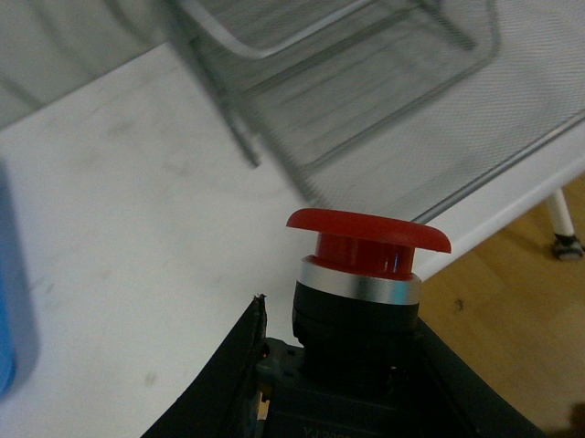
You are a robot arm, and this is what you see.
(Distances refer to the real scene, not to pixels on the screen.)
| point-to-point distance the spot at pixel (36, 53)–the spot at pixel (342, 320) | 53.4 centimetres |
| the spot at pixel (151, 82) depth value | 48.2 centimetres |
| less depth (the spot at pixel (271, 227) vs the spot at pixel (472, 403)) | the spot at pixel (472, 403) |
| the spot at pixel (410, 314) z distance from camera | 8.2 centimetres |
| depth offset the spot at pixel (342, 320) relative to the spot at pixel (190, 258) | -27.6 centimetres |
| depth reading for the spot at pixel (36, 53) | 43.8 centimetres |
